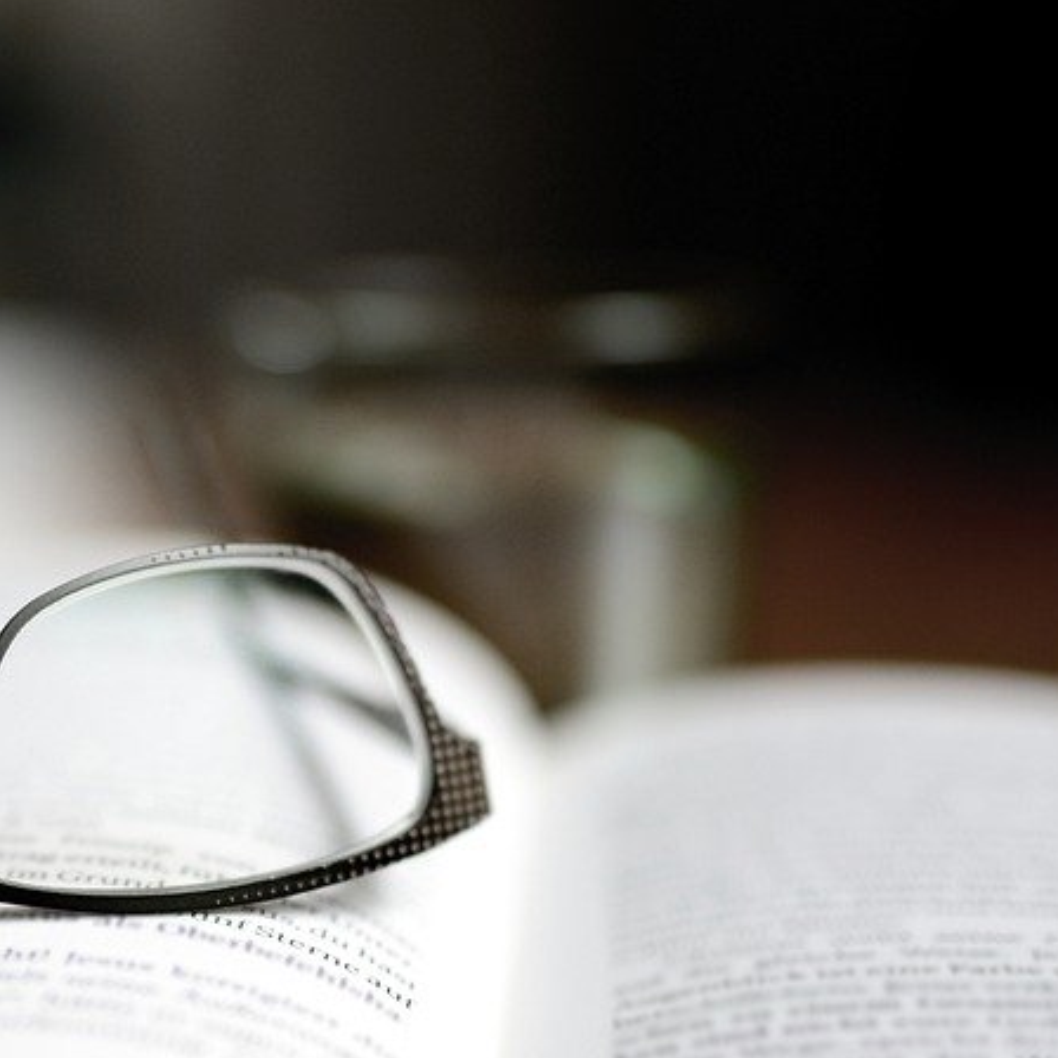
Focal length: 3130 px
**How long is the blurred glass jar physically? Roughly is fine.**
I make the blurred glass jar about 85 mm.

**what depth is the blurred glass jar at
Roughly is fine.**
Around 460 mm.

